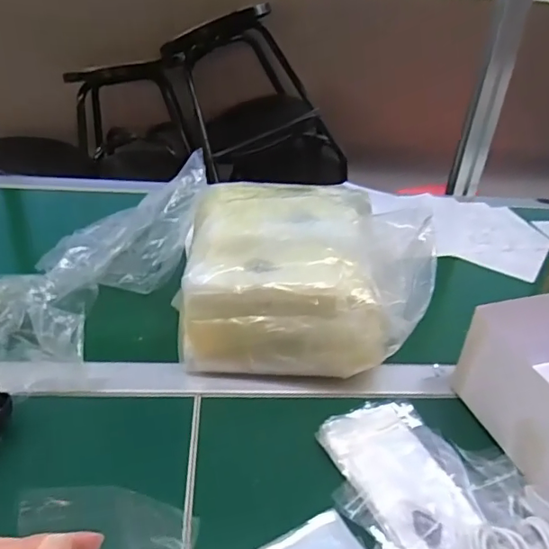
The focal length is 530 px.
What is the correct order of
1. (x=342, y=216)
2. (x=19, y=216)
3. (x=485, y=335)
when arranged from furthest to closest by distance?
1. (x=19, y=216)
2. (x=342, y=216)
3. (x=485, y=335)

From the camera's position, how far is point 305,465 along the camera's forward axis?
551mm

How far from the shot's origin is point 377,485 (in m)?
0.401

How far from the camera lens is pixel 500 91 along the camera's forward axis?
2.768 ft

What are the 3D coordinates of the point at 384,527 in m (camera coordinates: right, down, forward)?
(0.078, 0.180, 0.373)

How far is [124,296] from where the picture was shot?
23.86 inches

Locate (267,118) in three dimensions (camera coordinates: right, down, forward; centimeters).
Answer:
(-2.1, -47.8, 160.8)

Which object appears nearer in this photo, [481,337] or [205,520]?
[481,337]

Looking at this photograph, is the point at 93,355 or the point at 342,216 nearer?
the point at 342,216

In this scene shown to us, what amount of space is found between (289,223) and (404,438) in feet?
0.729

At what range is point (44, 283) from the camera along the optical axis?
49.6cm

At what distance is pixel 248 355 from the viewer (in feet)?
1.605

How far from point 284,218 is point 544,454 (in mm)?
300

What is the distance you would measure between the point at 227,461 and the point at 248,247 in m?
0.224

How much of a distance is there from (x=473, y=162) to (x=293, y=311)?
0.600 meters

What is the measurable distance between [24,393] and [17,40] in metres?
1.783

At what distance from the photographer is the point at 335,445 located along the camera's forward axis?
0.432m

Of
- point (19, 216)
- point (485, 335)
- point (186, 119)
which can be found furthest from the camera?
point (19, 216)

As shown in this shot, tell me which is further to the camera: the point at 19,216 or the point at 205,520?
the point at 19,216

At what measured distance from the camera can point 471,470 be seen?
1.355 feet

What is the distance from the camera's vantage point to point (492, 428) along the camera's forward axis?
1.503 feet

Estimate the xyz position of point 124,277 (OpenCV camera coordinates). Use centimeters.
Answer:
(-17.5, 0.4, 61.4)

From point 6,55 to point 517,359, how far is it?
201.7 centimetres
